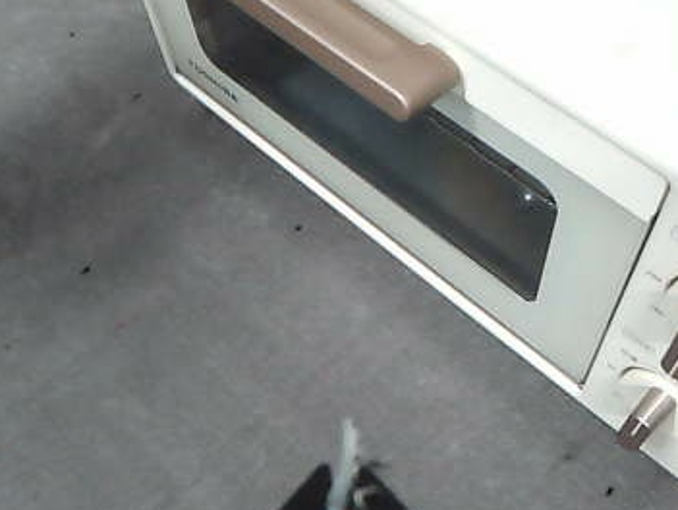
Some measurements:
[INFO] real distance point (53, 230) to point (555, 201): 308 mm
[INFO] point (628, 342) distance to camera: 333 mm
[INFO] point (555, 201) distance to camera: 309 mm
